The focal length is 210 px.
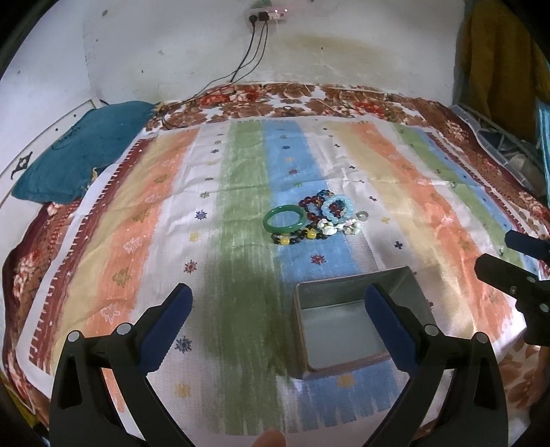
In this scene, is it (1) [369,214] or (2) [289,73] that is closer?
(1) [369,214]

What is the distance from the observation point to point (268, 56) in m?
0.736

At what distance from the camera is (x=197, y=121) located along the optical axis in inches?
27.94

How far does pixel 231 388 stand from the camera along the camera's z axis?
177mm

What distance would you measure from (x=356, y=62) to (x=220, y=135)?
0.788m

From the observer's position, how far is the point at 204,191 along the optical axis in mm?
419

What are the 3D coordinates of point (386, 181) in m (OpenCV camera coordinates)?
(0.250, -0.107, 0.438)

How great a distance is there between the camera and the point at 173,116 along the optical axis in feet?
2.407

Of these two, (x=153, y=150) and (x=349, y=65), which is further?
(x=349, y=65)

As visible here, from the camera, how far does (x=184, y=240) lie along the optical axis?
32.6cm

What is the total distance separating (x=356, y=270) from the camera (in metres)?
0.292

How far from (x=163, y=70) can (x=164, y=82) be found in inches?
2.54

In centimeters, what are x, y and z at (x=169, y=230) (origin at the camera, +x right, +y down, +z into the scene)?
(-19.3, 0.7, 34.1)

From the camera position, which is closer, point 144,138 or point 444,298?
point 444,298

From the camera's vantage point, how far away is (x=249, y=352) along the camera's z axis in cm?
21.0

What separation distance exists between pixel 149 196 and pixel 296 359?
433mm

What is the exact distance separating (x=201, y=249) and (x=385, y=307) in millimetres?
286

